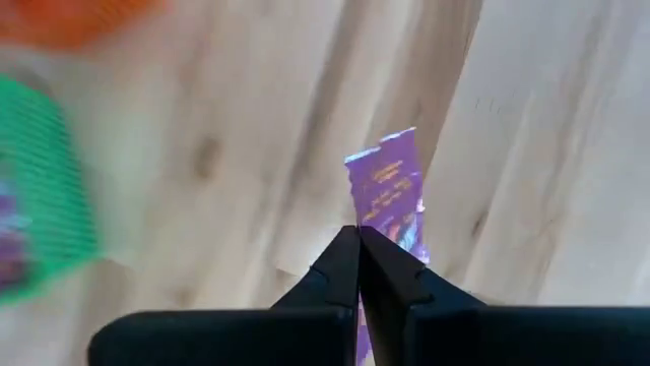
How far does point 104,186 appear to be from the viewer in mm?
249

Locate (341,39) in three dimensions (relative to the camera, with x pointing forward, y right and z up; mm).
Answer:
(219, 7, 97)

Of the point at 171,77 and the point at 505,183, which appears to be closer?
the point at 505,183

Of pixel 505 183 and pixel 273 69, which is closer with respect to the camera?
pixel 505 183

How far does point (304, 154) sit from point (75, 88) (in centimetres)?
18.9

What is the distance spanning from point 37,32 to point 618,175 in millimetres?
372

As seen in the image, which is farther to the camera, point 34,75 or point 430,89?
point 34,75

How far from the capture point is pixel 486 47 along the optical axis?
0.205m

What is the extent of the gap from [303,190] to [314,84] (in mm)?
72

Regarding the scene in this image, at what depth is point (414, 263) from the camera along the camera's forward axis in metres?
0.077

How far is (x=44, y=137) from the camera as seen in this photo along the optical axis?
0.231m

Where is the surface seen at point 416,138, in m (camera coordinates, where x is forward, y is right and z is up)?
(0.212, 0.055, 0.030)

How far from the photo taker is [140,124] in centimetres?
24.3

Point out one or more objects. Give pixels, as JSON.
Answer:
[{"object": "purple candy packet", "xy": [391, 191]}]

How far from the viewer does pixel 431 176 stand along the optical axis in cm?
21.1

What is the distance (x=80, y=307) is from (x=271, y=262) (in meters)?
0.161

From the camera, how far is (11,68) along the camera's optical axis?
0.260 m

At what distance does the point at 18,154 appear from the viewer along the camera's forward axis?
0.680 feet
